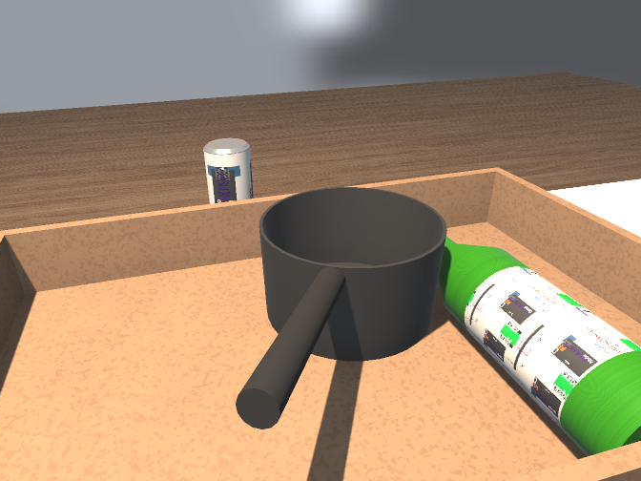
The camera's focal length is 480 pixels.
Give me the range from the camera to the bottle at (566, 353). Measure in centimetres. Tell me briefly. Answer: 33 centimeters, roughly.
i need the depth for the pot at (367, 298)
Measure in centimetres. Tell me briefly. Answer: The pot at (367, 298) sits about 38 centimeters away.
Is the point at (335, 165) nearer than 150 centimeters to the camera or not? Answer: no
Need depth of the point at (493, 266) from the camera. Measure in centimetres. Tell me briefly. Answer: I'd say 41 centimeters.
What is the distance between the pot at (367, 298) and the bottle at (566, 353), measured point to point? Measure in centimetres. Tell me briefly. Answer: I get 14 centimeters.
